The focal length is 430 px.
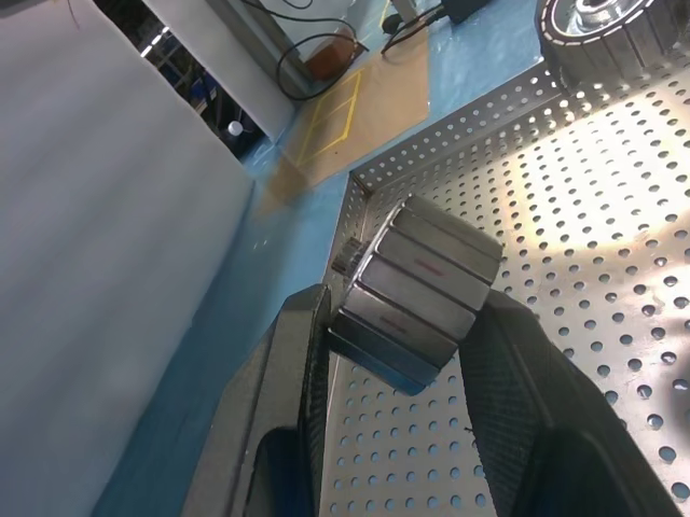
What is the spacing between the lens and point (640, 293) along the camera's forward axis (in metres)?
0.232

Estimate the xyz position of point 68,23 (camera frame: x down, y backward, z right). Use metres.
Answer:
(-0.341, -0.593, -0.395)

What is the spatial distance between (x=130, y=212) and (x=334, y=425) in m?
0.443

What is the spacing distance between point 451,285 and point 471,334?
18 mm

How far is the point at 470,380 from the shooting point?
0.094m

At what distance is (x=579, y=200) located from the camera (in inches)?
11.96

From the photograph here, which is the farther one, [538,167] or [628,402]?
[538,167]

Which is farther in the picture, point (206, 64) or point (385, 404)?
point (206, 64)

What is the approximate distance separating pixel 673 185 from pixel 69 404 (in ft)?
1.871

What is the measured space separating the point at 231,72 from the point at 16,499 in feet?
2.700

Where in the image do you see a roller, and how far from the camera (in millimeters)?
(415, 292), 83 millimeters

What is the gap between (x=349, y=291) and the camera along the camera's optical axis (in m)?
0.086

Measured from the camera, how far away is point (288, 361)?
73mm

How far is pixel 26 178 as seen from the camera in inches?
18.92

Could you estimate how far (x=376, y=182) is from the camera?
51.1 cm

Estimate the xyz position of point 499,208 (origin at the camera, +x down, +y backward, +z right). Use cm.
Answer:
(-4.4, -35.2, 12.9)

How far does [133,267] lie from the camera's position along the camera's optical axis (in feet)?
1.843

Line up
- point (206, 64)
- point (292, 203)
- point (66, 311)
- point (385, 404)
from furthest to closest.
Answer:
point (206, 64) → point (292, 203) → point (66, 311) → point (385, 404)
